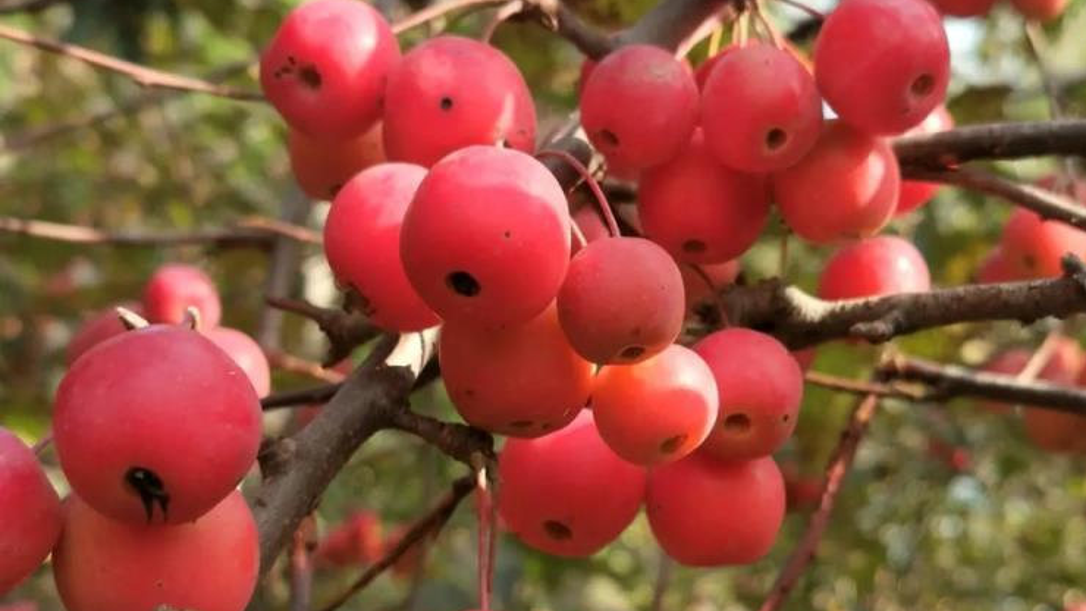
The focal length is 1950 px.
> Estimate the camera's range to the glossy red fruit @ (156,425). (Unit: centimeters)
17.6 cm
> How far is the glossy red fruit @ (156,425) to pixel (405,146), in centimeters?
5.7 cm
> Give me the direct distance from pixel (840,174) to pixel (197,357). (Unit: centimeters)
8.4 cm
